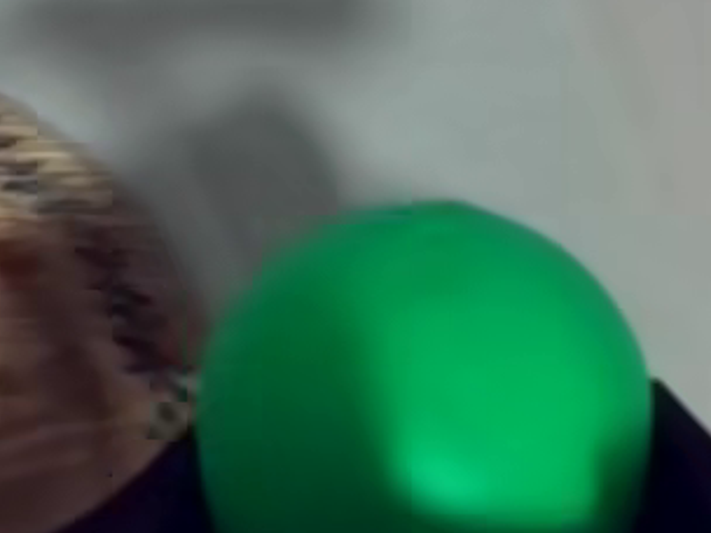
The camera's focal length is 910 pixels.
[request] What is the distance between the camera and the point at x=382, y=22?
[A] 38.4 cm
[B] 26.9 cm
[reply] [A] 38.4 cm
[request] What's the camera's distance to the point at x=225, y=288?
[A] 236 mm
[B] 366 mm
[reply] [B] 366 mm
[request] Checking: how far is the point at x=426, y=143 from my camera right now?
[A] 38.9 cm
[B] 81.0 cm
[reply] [A] 38.9 cm
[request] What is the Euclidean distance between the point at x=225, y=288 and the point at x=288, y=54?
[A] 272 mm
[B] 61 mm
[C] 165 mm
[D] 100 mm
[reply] [D] 100 mm
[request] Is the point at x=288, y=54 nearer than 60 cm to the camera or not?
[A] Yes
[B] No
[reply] [A] Yes
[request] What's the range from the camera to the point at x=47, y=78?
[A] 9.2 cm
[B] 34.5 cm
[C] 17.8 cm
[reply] [B] 34.5 cm
